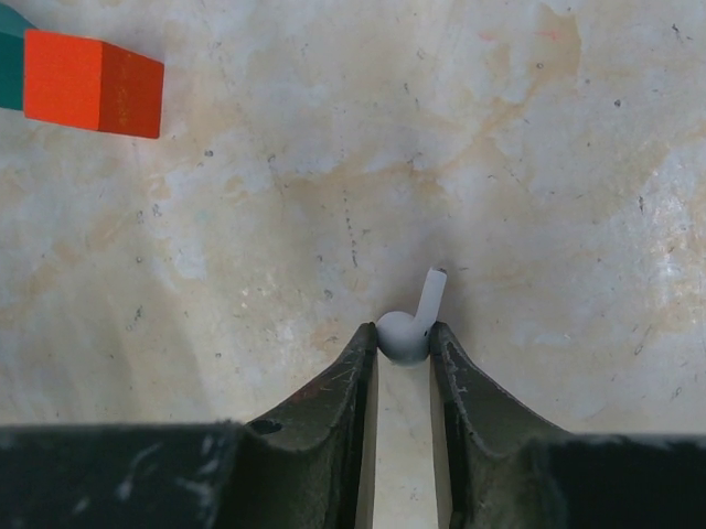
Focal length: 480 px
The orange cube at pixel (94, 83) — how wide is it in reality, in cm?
2.5 cm

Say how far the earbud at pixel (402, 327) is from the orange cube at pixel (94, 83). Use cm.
11.1 cm

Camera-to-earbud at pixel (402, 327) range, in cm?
14.1 cm

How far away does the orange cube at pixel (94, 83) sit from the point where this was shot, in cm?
13.2 cm

